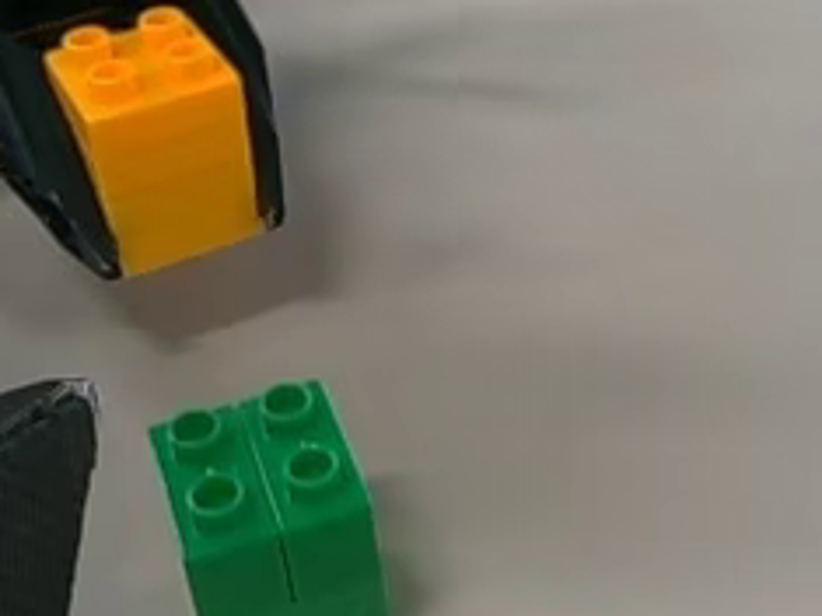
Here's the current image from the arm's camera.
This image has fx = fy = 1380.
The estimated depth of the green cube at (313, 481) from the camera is 22 centimeters.
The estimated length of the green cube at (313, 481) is 4 centimeters.
